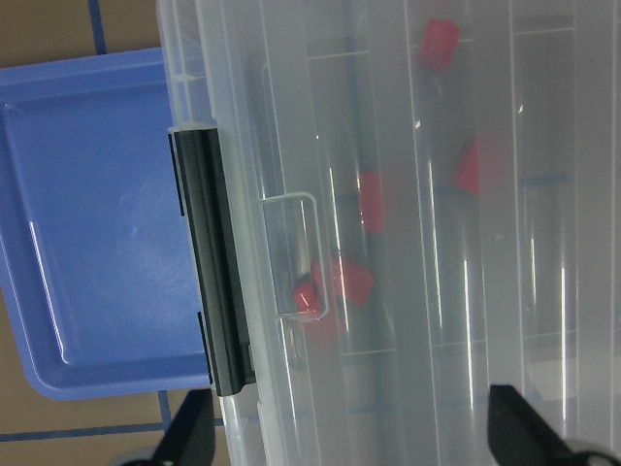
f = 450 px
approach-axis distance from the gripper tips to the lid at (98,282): 29.9 cm
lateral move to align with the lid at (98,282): left: 23.5 cm
